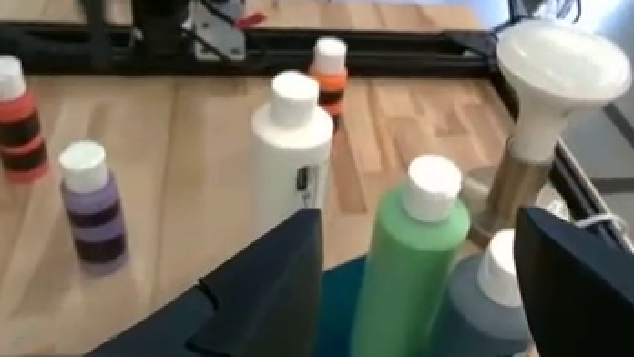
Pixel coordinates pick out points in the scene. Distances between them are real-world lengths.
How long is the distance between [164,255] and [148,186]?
7.5 cm

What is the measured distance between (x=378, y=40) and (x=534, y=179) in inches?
11.62

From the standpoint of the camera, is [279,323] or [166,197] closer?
[279,323]

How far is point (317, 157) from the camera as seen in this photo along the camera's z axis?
14.12 inches

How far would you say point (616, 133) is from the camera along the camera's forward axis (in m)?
2.059

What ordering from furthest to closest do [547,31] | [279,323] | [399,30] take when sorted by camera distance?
[399,30]
[547,31]
[279,323]

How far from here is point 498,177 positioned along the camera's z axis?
1.564 ft

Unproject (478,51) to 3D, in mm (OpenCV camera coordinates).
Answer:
(189, -148, 672)

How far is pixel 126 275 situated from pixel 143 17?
271 mm

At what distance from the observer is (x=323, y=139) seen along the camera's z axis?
0.356 metres

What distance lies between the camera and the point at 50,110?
566 mm

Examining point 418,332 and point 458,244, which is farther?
point 418,332

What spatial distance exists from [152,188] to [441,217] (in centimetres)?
28.4

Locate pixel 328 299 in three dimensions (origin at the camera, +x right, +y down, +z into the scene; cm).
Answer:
(0.9, 7.6, 38.1)

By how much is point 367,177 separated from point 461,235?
233 millimetres

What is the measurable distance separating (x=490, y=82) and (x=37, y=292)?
494 mm

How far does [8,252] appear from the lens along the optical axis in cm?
44.6

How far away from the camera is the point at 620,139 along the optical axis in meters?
2.032

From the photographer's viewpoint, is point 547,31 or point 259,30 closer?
point 547,31

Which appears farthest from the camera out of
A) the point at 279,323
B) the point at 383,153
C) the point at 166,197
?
the point at 383,153

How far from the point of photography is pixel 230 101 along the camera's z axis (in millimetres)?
598

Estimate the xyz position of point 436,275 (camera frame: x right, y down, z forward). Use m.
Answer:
(0.064, 0.051, 0.313)

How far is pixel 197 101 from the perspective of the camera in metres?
0.594
